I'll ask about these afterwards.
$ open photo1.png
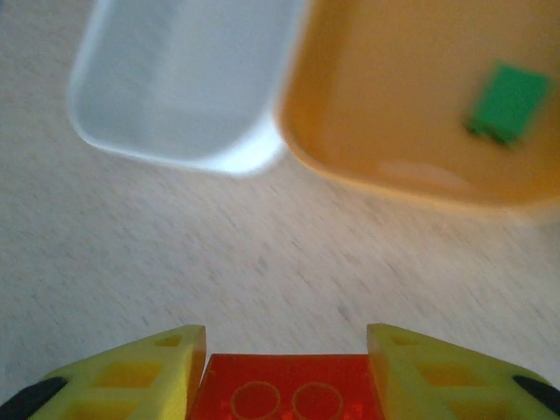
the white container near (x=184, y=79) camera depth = 11.4 inches
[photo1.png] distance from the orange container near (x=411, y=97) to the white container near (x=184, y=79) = 7.3 inches
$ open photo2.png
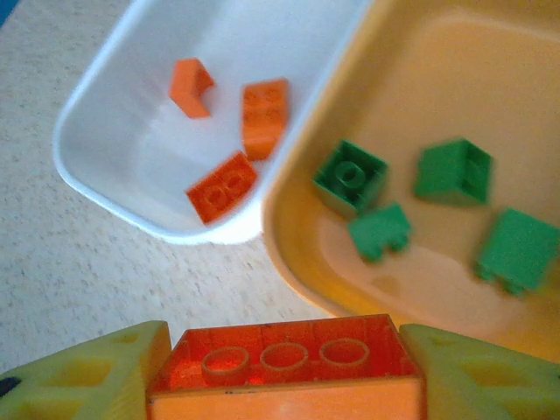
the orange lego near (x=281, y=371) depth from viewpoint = 3.1 inches
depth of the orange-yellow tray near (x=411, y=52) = 9.3 inches
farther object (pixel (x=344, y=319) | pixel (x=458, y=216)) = Pixel (x=458, y=216)
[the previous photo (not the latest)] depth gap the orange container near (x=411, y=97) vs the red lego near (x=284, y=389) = 5.8 inches
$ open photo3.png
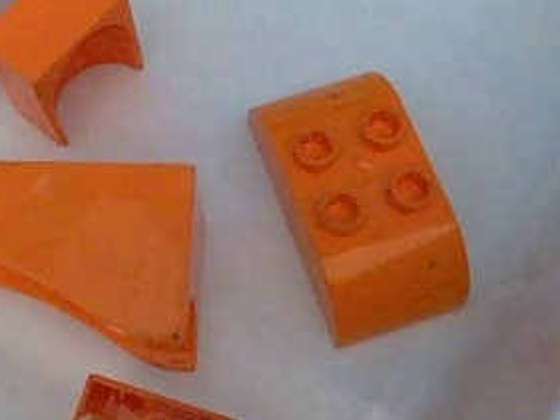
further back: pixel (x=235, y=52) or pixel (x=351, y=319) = Pixel (x=235, y=52)
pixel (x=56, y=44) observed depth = 6.9 inches
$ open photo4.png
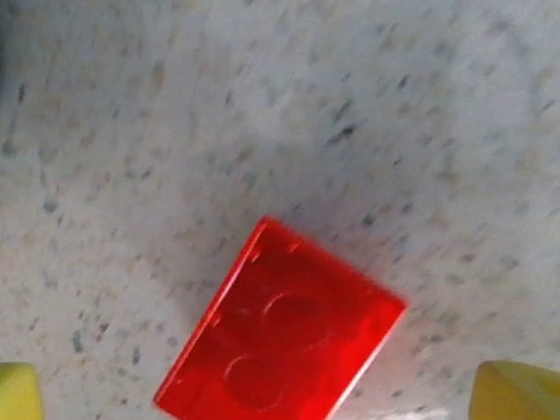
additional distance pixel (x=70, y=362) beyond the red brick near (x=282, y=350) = 1.4 inches
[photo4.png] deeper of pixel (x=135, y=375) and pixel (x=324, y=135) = Pixel (x=135, y=375)
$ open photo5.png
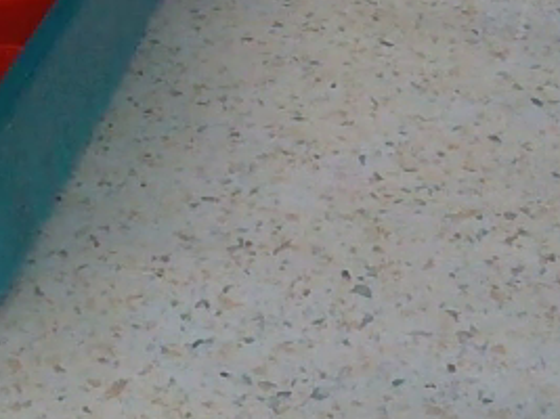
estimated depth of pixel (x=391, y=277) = 9.0 inches
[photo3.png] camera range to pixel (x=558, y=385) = 4.7 inches
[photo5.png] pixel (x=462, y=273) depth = 9.1 inches
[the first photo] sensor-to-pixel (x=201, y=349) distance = 3.4 inches
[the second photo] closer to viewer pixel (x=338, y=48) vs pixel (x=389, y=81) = Pixel (x=338, y=48)
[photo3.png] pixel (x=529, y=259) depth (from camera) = 7.4 inches
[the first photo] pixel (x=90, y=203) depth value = 11.9 inches
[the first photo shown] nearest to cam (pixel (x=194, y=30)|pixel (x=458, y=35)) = Pixel (x=458, y=35)
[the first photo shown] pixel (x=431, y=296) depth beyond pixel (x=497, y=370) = 5.6 inches
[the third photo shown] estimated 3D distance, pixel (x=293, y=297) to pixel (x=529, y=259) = 2.2 inches
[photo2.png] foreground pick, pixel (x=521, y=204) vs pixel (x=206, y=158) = Pixel (x=521, y=204)
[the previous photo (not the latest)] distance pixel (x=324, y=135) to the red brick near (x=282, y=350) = 1.8 inches
